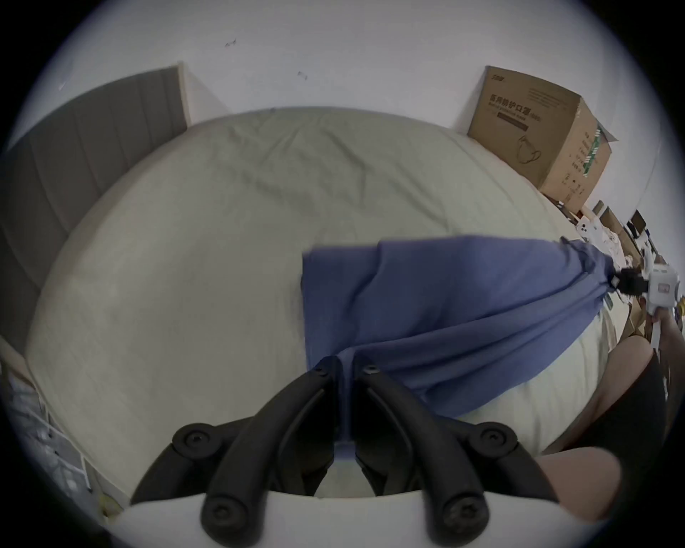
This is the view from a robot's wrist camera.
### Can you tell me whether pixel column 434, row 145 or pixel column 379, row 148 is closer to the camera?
pixel column 379, row 148

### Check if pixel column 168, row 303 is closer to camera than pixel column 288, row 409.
no

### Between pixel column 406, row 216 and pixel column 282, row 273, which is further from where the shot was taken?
pixel column 406, row 216

